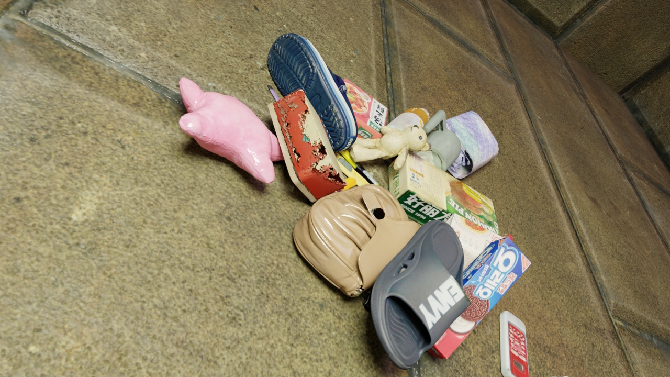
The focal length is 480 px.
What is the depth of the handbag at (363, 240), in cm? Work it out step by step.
Edges: (391, 193), (319, 273)
True size across the line of sight ≈ 16.1 cm
Apparent size = sqrt((391 - 319)^2 + (273 - 193)^2) = 108 px
Distance from the camera = focal length * true size / apparent size = 480 * 16.1 / 108 = 71.6 cm
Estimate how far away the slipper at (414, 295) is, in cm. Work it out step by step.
Edges: (462, 246), (379, 339)
True size across the line of sight ≈ 16.9 cm
Apparent size = sqrt((462 - 379)^2 + (339 - 246)^2) = 125 px
Distance from the camera = focal length * true size / apparent size = 480 * 16.9 / 125 = 64.9 cm
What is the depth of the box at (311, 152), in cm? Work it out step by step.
Edges: (283, 96), (325, 196)
True size across the line of sight ≈ 16.8 cm
Apparent size = sqrt((325 - 283)^2 + (196 - 96)^2) = 108 px
Distance from the camera = focal length * true size / apparent size = 480 * 16.8 / 108 = 74.7 cm
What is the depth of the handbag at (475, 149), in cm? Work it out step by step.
Edges: (467, 111), (467, 176)
True size across the line of sight ≈ 15.4 cm
Apparent size = 176 - 111 = 65 px
Distance from the camera = focal length * true size / apparent size = 480 * 15.4 / 65 = 113.7 cm
